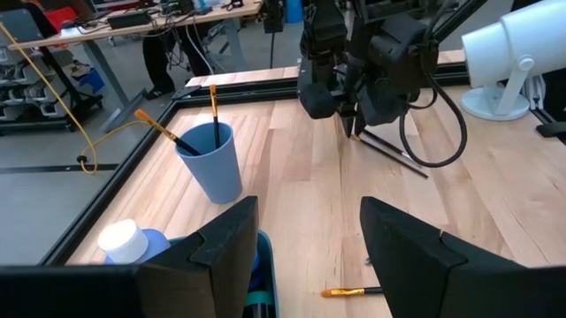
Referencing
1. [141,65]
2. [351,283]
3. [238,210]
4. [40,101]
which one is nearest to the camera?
[238,210]

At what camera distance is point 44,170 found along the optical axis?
7.168 ft

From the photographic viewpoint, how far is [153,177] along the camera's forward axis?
1.700 feet

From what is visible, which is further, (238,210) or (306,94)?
(306,94)

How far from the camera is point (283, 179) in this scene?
463mm

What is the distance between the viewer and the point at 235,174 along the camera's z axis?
1.404 ft

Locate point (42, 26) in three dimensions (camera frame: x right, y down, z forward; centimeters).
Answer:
(-171.1, -95.1, 200.1)

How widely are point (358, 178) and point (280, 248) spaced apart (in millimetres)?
162

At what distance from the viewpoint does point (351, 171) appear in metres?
0.45

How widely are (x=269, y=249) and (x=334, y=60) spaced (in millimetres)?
457

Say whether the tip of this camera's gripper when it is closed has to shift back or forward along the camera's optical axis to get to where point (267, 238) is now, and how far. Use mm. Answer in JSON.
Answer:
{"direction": "forward", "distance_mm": 180}

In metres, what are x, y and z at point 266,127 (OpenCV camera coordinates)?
(-0.038, -0.069, 0.585)

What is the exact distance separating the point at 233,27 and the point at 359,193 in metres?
2.32

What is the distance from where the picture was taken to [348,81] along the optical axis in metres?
0.43

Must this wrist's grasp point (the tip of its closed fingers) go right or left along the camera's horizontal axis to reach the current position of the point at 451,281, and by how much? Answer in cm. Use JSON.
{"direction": "right", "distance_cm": 2.3}

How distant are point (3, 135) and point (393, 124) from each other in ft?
12.10

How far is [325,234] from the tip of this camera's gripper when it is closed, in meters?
0.28

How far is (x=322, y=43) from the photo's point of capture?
1.841 feet

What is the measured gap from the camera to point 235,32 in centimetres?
238.3

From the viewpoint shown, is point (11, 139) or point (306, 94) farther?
point (11, 139)

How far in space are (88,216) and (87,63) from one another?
3330mm

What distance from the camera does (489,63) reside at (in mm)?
446

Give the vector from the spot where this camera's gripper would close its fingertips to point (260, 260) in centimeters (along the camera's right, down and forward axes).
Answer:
(-3.5, 8.0, 17.8)

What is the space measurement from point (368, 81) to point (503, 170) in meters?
0.23

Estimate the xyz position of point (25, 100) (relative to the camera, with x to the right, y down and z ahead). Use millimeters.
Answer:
(-2243, -529, 2443)

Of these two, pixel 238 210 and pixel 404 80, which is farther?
pixel 404 80

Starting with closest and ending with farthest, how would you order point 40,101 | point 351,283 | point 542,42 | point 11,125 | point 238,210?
1. point 238,210
2. point 351,283
3. point 542,42
4. point 40,101
5. point 11,125
